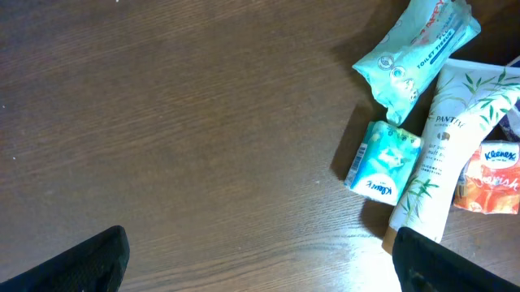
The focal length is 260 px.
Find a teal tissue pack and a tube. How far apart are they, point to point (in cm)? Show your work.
Teal tissue pack: pixel (388, 151), depth ≈ 26.1 cm
Tube: pixel (477, 92), depth ≈ 24.6 cm
Difference in the image plane ≈ 9.5 cm
Depth difference = 26.1 - 24.6 = 1.5 cm
Total distance = √(difference in the image plane² + depth difference²) = √(9.5² + 1.5²) = 9.6 cm
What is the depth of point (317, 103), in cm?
28.5
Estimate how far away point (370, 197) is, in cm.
27.0
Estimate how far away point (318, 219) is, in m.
0.299
